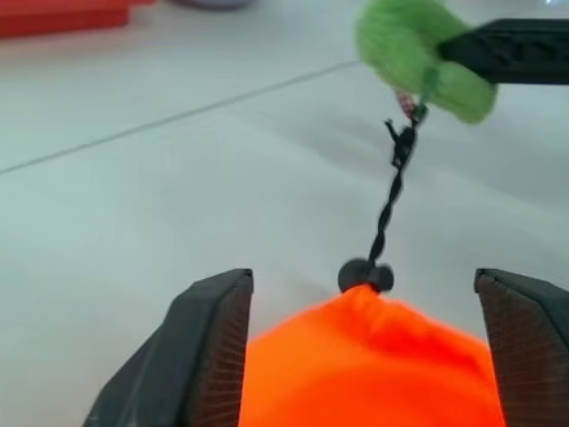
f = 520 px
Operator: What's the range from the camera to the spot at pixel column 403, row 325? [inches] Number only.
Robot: 6.9
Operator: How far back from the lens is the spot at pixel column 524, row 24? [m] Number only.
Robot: 0.230
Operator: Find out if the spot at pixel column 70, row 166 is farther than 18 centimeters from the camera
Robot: Yes.
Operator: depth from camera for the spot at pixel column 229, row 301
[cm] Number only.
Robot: 8.2
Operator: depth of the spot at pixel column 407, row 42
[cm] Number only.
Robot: 23.1
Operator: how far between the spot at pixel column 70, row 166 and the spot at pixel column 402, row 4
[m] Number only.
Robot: 0.189
